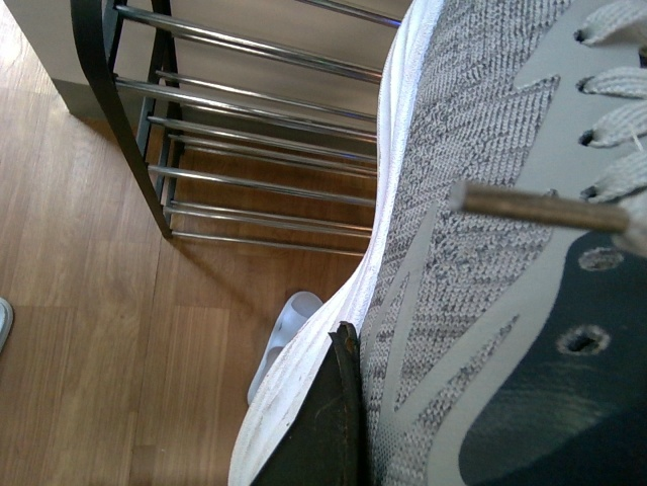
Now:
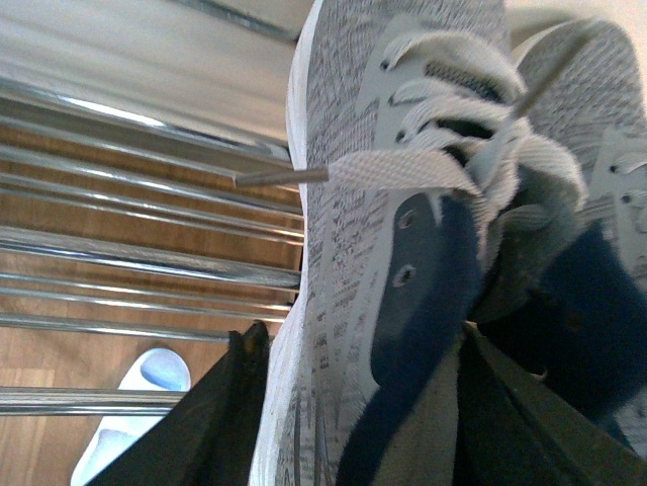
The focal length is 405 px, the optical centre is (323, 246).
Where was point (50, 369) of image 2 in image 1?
[226, 308]
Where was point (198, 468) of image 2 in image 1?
on the gripper
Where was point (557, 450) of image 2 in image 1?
on the gripper
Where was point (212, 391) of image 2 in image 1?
on the gripper
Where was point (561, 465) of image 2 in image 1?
on the gripper
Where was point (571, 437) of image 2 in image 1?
on the gripper
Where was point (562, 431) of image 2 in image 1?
on the gripper
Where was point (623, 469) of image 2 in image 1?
on the gripper
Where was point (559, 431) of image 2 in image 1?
on the gripper
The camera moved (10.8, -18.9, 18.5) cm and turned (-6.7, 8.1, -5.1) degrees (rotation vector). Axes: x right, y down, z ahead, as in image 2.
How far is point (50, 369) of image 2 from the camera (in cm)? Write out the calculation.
Match in image 1: (226, 308)
Lens distortion: small
Without the rotation = (226, 308) rotated by (6.7, -8.1, 5.1) degrees = (161, 250)
Disparity in y = 250 - 369 = -119 px
Pixels from centre = 250 - 246 = 4 px
Depth = (focal length * move down - pixels from centre * move ahead) / disparity = (405 * (-18.9) - 4 * 18.5) / (-119) = (-7654.5 - 74) / (-119) = -7728.5 / (-119) = 64.9 cm
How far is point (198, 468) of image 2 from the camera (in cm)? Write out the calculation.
Match in image 1: it moves with the camera, so can't triangulate
Depth by eye ≈ 6.0 cm
